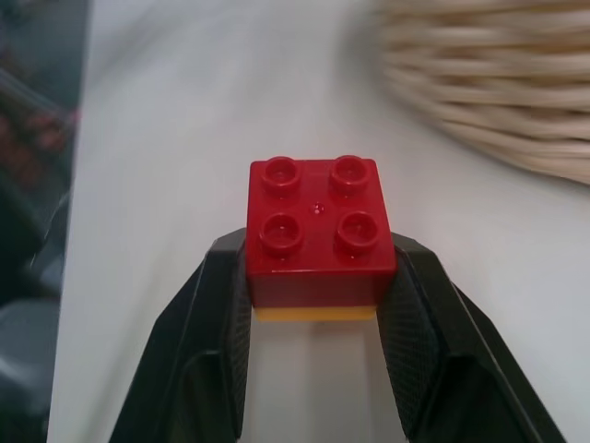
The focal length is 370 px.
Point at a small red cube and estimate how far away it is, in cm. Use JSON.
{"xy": [320, 244], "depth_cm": 7.8}
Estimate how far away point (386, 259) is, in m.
0.075
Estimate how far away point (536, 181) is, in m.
0.126
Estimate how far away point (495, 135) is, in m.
0.121
